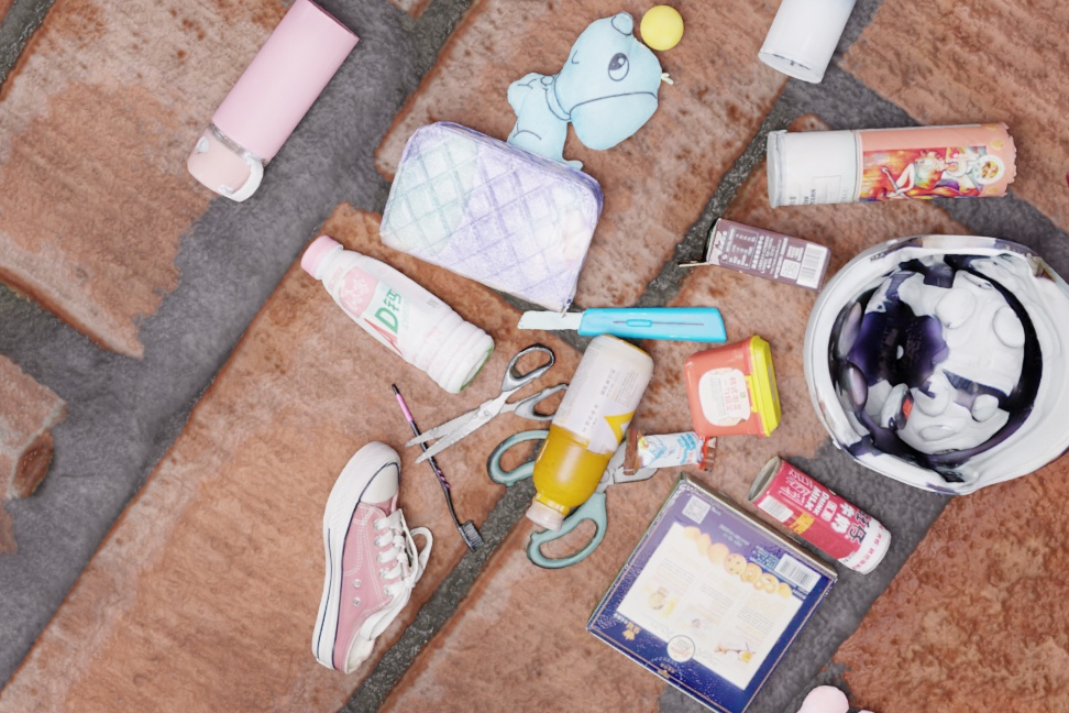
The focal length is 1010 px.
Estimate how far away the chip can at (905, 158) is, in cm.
93.4
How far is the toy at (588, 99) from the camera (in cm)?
95.2
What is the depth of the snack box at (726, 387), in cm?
95.9
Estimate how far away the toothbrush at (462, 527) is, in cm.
101.2
